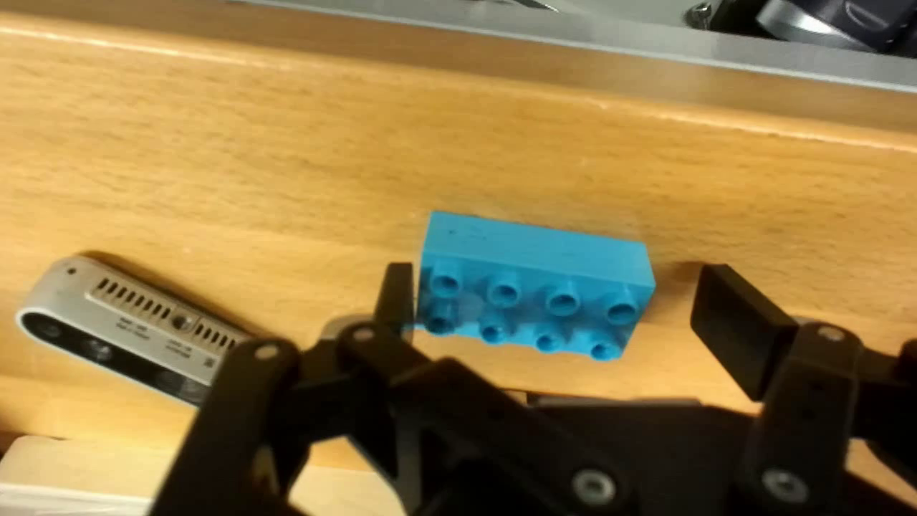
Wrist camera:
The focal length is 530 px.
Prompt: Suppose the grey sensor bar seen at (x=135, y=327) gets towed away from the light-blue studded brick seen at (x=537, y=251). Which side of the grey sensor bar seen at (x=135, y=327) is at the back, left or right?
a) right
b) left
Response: a

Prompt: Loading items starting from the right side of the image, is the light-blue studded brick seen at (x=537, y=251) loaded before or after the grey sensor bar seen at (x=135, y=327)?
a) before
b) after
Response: a

